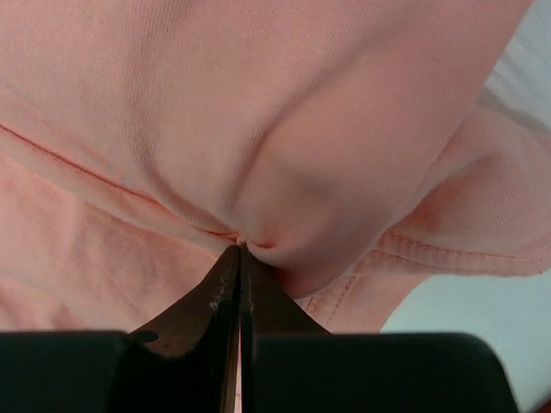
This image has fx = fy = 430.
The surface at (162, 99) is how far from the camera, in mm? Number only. 111
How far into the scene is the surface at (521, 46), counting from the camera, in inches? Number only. 4.1
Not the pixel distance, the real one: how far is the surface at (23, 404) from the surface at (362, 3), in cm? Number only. 9.3
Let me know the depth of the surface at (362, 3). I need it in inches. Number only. 3.6
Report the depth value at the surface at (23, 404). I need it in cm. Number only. 3.0
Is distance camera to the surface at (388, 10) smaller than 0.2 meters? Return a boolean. true
